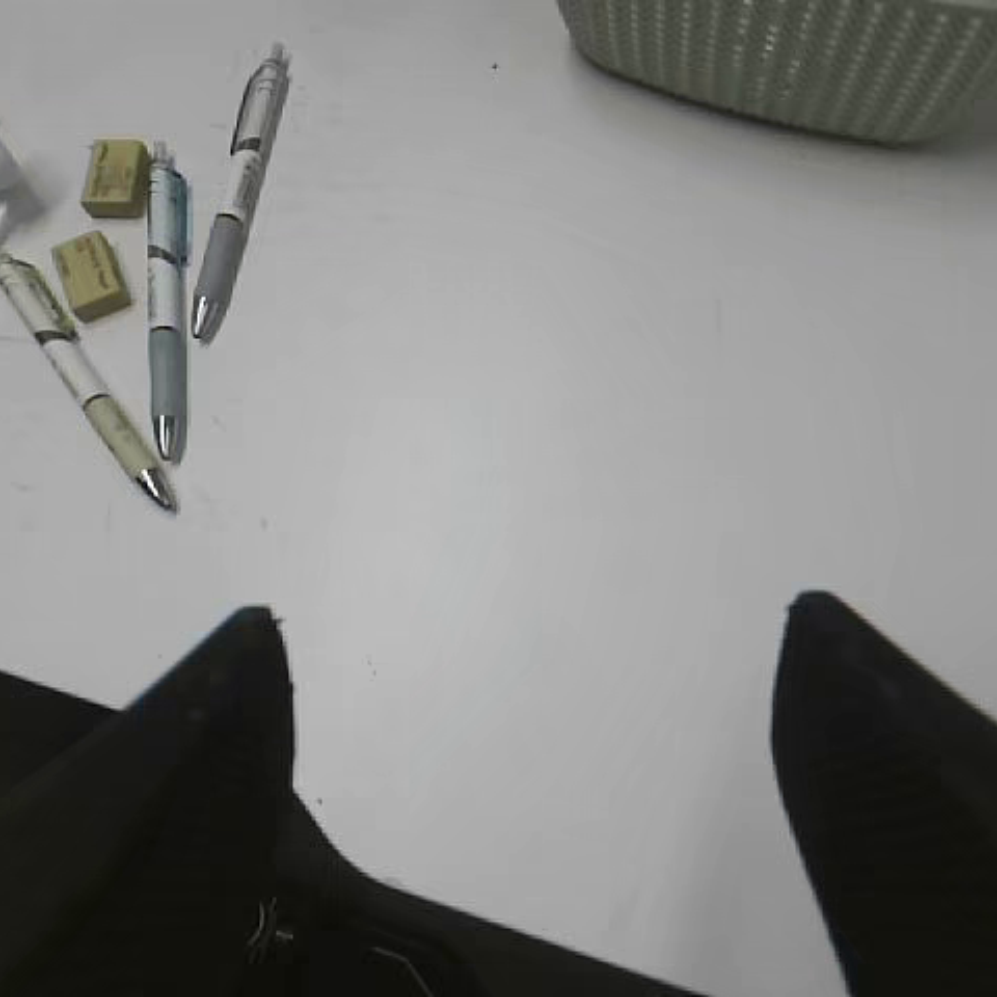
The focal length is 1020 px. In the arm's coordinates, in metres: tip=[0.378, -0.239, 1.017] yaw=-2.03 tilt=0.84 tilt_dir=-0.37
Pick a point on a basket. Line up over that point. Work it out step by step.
Basket: at (881, 71)
Spot straight below the gripper: (592, 821)
Offset right in the picture ≈ 0.116 m
Offset up in the picture ≈ 0.254 m
Picture right, in the arm's axes = (cos(yaw), sin(yaw)) = (cos(-2.03), sin(-2.03)) = (-0.443, -0.896)
Picture up, in the arm's axes = (-sin(yaw), cos(yaw)) = (0.896, -0.443)
Move = offset right × picture right + offset up × picture up = 0.116 × (-0.443, -0.896) + 0.254 × (0.896, -0.443) = (0.176, -0.216) m
Goal = tip + move = (0.378, -0.239) + (0.176, -0.216) = (0.554, -0.455) m
Length of the move = √(0.176² + (-0.216)²) = 0.279 m
Lined up before the move (within 0.02 m)? 0.279 ≥ 0.02, so no
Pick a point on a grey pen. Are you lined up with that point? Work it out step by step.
Grey pen: at (266, 88)
Spot straight below the gripper: (592, 821)
Offset right in the picture ≈ -0.130 m
Offset up in the picture ≈ 0.302 m
Picture right, in the arm's axes = (cos(yaw), sin(yaw)) = (cos(-2.03), sin(-2.03)) = (-0.443, -0.896)
Picture up, in the arm's axes = (-sin(yaw), cos(yaw)) = (0.896, -0.443)
Move = offset right × picture right + offset up × picture up = -0.130 × (-0.443, -0.896) + 0.302 × (0.896, -0.443) = (0.328, -0.017) m
Goal = tip + move = (0.378, -0.239) + (0.328, -0.017) = (0.706, -0.256) m
Length of the move = √(0.328² + (-0.017)²) = 0.328 m
Lined up (within 0.02 m)? 0.328 ≥ 0.02, so no
